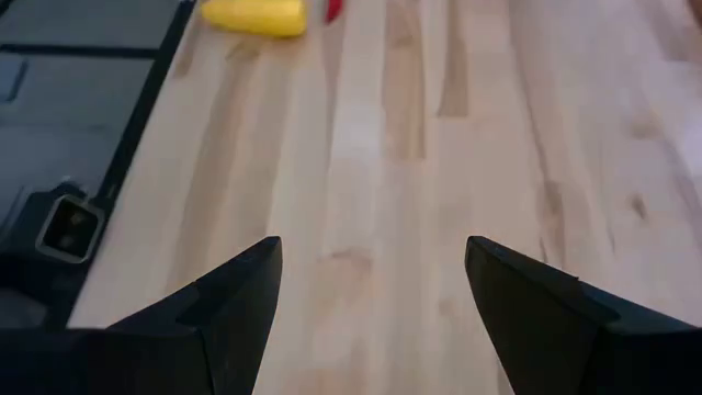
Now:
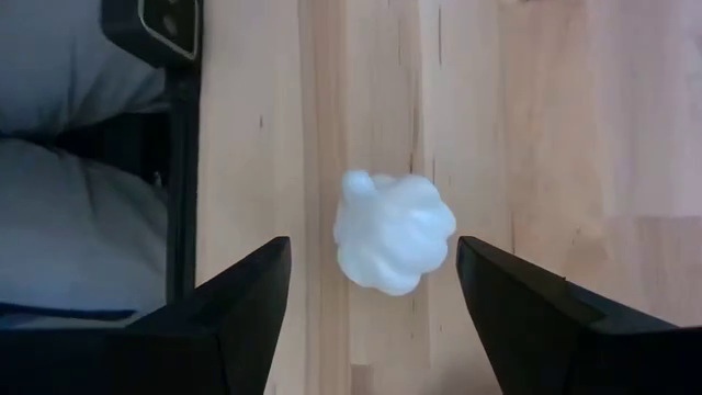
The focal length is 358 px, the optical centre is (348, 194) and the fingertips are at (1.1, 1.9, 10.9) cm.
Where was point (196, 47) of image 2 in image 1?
[91, 249]
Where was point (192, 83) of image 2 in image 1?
[75, 281]
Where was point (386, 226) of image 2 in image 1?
out of view
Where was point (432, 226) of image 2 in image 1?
out of view
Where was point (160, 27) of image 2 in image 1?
[56, 245]
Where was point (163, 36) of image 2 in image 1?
[58, 250]
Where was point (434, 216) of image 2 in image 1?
out of view
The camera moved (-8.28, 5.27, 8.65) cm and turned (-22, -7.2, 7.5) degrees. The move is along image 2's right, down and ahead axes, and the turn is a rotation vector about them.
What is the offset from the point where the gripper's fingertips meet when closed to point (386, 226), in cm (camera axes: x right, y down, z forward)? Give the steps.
Match in image 1: out of view, so can't triangulate
Depth by eye ≈ 15.0 cm
Right of the camera = (x − centre x) × depth ÷ focal length = (386 − 348) × 15.0 ÷ 358 = 1.6 cm
Down from the camera = (y − centre y) × depth ÷ focal length = (226 − 194) × 15.0 ÷ 358 = 1.3 cm
Offset = (right, down, depth) − fingertips = (1.6, 1.3, 15.0) − (1.1, 1.9, 10.9) = (0.5, -0.6, 4.1) cm
Between the fingers? no
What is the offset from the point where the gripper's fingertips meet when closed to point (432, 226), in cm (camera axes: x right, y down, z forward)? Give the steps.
Match in image 1: out of view, so can't triangulate
Depth by eye ≈ 16.1 cm
Right of the camera = (x − centre x) × depth ÷ focal length = (432 − 348) × 16.1 ÷ 358 = 3.8 cm
Down from the camera = (y − centre y) × depth ÷ focal length = (226 − 194) × 16.1 ÷ 358 = 1.4 cm
Offset = (right, down, depth) − fingertips = (3.8, 1.4, 16.1) − (1.1, 1.9, 10.9) = (2.7, -0.5, 5.2) cm
Between the fingers? no
